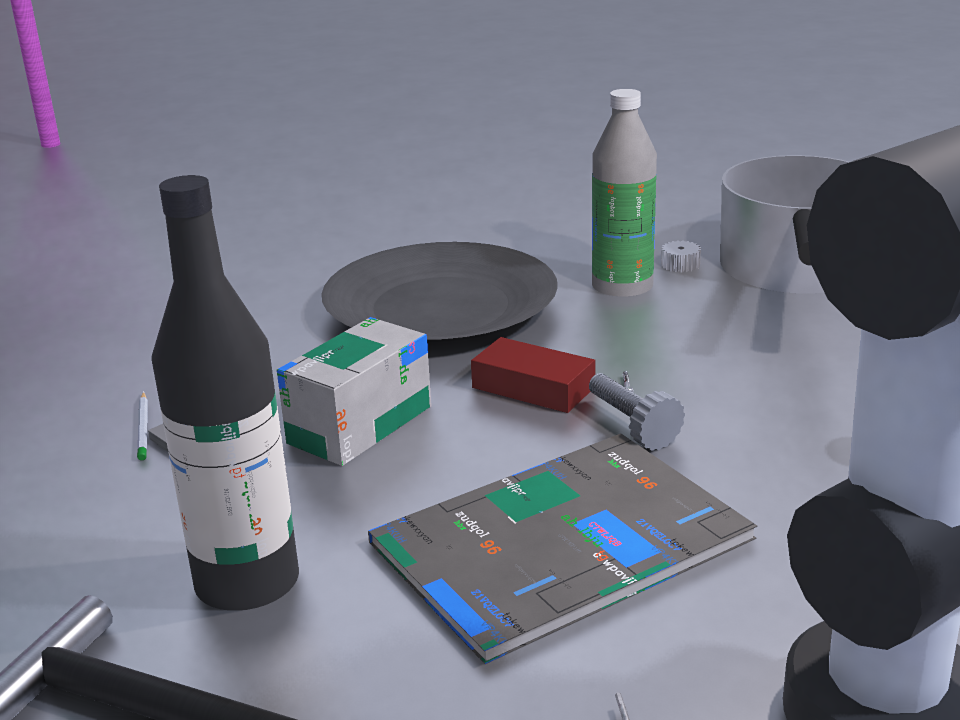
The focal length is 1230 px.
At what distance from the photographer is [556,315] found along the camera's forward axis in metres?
1.260

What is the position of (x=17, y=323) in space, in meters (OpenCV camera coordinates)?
(-0.488, -0.039, 1.295)

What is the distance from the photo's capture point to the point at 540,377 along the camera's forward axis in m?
1.082

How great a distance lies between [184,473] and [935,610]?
18.54 inches

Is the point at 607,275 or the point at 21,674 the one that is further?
the point at 607,275

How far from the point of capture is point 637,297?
129.1 cm

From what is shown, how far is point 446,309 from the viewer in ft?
4.179

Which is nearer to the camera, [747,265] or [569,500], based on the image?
[569,500]

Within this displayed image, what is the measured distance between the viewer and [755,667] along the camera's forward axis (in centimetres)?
78.7

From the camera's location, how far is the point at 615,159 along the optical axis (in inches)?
48.39

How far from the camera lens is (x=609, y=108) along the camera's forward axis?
6.265 ft

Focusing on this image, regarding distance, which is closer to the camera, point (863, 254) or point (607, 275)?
point (863, 254)

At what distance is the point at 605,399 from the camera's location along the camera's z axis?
105.9cm

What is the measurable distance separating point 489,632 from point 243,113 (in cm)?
134.8

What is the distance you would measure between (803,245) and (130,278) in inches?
29.42

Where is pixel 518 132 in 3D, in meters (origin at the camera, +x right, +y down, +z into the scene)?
(0.057, -0.337, 1.818)

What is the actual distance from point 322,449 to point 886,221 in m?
0.575
